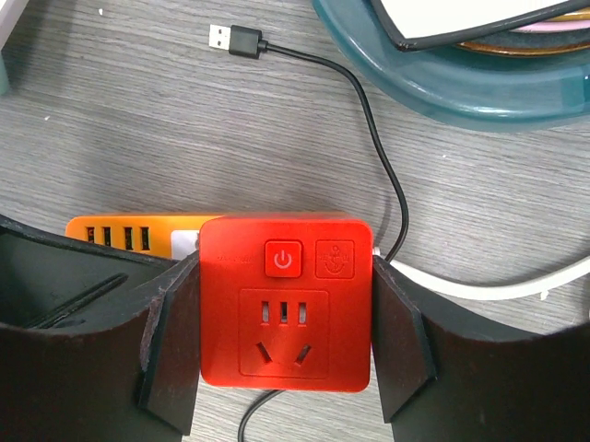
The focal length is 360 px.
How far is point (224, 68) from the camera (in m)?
0.209
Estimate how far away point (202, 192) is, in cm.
21.6
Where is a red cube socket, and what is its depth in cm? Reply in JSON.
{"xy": [286, 280], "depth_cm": 11.9}
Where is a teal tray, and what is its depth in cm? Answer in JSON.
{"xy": [474, 91], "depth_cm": 11.7}
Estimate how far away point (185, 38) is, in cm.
21.0
